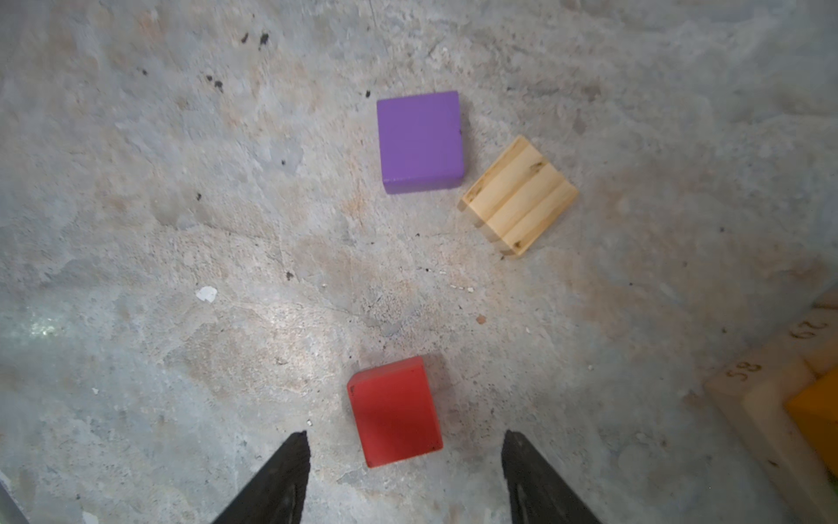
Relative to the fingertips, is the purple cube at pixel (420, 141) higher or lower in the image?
Higher
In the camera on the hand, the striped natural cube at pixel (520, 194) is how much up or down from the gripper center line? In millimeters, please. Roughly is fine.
66mm up
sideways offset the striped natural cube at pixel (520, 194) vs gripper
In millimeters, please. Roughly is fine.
43mm to the right
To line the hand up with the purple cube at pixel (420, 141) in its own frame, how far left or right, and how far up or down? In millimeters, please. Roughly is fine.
8mm to the right and 82mm up
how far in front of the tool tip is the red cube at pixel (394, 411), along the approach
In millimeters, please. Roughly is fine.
15mm
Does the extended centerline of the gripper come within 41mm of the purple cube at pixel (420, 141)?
No
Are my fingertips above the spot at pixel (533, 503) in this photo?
Yes
